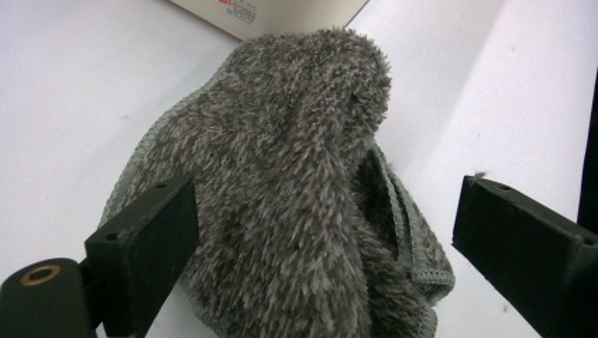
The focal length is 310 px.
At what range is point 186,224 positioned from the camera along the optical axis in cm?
8.6

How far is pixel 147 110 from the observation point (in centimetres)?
18.2

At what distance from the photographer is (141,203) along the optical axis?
0.242 feet

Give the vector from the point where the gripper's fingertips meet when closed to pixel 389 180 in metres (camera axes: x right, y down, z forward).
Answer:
(0.033, -0.002, 0.032)

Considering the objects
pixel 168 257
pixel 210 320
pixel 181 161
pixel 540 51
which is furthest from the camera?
pixel 540 51

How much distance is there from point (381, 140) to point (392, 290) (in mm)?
98

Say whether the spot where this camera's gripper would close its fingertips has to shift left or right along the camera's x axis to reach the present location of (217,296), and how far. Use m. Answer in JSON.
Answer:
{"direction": "left", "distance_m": 0.038}

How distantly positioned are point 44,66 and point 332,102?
19.2 centimetres

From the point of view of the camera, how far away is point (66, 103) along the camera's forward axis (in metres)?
0.180

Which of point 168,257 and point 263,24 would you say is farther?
point 263,24

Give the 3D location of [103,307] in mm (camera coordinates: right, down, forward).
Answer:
(-40, 28, 62)

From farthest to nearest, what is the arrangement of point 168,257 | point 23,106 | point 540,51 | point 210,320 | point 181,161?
point 540,51 → point 23,106 → point 181,161 → point 210,320 → point 168,257

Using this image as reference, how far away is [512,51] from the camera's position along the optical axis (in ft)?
0.746

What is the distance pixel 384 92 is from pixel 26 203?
184 millimetres

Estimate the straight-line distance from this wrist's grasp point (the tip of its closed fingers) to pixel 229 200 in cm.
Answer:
4.0

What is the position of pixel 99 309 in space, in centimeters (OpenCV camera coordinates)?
(-4.0, 2.8, 6.1)

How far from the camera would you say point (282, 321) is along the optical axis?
8.8cm

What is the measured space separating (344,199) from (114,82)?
170 mm

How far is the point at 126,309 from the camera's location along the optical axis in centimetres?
6.2

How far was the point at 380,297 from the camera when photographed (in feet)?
0.375

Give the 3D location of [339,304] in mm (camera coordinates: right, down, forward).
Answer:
(11, 38, 85)

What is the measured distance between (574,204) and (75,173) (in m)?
0.283

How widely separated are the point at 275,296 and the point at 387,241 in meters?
0.073

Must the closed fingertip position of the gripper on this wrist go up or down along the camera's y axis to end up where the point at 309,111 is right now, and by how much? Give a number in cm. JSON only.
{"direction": "up", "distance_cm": 2.7}

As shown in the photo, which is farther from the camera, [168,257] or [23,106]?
[23,106]

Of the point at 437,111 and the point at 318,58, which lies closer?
the point at 318,58

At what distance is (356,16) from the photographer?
23.1 centimetres
